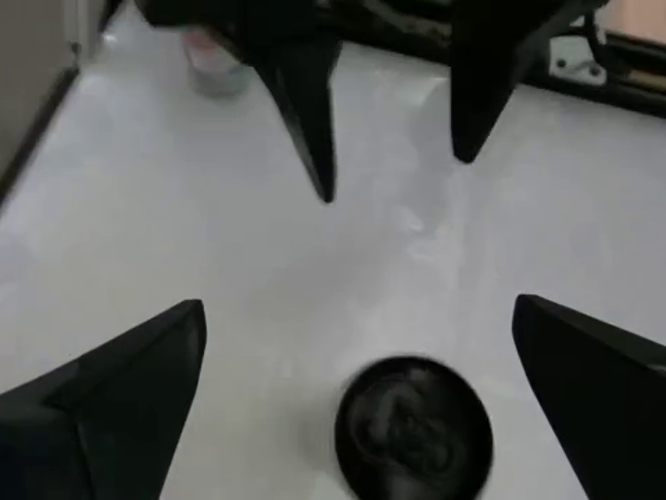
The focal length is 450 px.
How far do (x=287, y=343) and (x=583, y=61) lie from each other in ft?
1.170

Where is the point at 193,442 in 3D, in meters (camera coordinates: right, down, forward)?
(-0.090, 0.124, 0.288)

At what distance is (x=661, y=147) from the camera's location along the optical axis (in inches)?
16.31

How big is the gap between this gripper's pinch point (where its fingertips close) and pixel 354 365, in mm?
216

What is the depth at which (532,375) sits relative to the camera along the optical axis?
104mm

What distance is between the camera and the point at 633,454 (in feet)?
0.252

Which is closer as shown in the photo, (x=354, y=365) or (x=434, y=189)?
(x=354, y=365)

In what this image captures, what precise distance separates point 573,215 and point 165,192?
0.329m

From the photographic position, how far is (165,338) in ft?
0.269

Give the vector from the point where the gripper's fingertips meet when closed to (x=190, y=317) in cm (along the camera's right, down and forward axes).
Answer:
(-3.5, -0.5, -1.6)

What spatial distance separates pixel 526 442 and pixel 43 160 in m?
0.416

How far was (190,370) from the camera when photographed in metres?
0.096

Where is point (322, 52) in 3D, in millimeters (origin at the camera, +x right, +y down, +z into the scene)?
(-3, -59, 135)

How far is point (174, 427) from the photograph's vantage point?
0.292ft

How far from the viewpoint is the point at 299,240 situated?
0.348 metres

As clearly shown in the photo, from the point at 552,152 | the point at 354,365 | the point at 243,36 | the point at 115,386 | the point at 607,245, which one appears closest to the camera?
the point at 115,386

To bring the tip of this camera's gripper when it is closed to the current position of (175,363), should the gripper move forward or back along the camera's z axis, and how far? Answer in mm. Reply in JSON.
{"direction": "back", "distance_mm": 22}

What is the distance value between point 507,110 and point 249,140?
0.231 metres

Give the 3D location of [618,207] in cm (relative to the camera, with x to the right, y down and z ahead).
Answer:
(23.6, -3.5, 38.6)

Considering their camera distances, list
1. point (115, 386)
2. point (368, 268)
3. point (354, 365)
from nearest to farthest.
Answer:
1. point (115, 386)
2. point (354, 365)
3. point (368, 268)

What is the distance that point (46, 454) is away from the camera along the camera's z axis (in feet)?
0.166

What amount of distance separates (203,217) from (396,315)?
163mm

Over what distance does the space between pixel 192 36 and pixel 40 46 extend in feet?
4.413

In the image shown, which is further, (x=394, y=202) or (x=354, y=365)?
(x=394, y=202)

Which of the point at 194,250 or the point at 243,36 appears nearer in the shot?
the point at 243,36

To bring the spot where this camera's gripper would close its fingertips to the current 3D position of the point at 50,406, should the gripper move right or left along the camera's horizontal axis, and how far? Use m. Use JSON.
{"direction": "left", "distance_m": 0.042}

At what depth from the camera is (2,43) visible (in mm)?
1320
